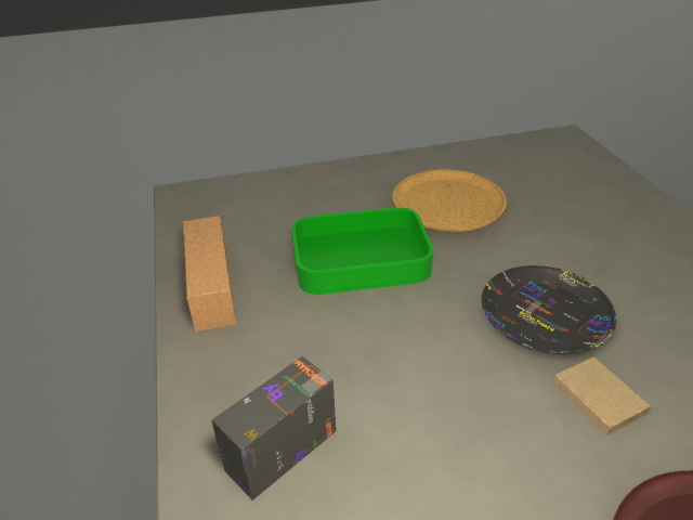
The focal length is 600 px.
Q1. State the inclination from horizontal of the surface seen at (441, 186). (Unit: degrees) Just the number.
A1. 0

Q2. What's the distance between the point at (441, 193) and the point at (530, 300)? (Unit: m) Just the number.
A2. 0.273

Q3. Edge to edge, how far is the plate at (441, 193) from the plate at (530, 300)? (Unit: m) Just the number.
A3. 0.104

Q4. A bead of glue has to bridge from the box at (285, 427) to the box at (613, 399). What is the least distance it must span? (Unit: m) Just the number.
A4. 0.242

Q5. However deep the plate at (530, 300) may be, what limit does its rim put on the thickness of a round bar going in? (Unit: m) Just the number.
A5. 0.151

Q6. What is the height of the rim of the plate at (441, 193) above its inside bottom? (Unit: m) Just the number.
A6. 0.012

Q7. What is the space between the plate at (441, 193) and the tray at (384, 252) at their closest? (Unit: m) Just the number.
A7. 0.005

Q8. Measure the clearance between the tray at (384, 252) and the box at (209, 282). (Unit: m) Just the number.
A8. 0.087

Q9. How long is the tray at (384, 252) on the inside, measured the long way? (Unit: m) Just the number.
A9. 0.171

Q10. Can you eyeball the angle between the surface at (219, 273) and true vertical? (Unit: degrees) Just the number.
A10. 90

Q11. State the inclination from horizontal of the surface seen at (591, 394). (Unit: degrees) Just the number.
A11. 0

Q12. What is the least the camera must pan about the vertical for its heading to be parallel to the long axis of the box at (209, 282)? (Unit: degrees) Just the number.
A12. 13

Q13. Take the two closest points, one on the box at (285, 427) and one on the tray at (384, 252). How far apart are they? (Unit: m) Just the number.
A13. 0.182

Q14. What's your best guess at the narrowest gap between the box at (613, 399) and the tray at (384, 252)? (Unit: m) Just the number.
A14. 0.214

